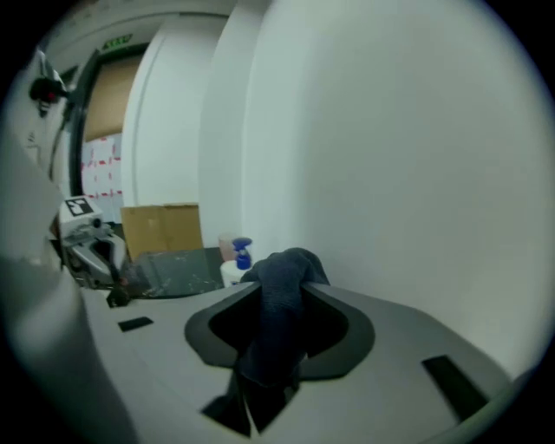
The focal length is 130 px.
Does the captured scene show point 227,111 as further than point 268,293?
Yes

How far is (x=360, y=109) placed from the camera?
9.2cm

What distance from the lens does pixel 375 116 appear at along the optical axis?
8.2 cm

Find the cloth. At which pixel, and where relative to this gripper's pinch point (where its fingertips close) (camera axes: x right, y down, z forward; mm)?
[279, 321], offset (8, 26, -21)

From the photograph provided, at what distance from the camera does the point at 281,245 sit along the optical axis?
27.5 cm

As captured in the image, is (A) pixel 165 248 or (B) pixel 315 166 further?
(A) pixel 165 248

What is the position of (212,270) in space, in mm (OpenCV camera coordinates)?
(-239, 190, 430)

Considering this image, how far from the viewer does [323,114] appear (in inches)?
5.34

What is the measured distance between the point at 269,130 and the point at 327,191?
0.808 ft

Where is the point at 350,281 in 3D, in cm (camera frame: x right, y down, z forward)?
(7.8, 6.8, 12.3)

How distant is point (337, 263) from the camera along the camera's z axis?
0.457 ft

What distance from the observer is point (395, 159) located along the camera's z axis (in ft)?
0.251

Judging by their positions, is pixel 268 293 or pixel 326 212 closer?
pixel 268 293

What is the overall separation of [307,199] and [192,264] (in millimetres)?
498

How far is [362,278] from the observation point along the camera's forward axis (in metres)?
0.109

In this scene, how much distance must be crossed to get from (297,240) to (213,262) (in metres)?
0.412

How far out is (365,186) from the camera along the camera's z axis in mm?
104

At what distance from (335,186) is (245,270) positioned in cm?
20.6
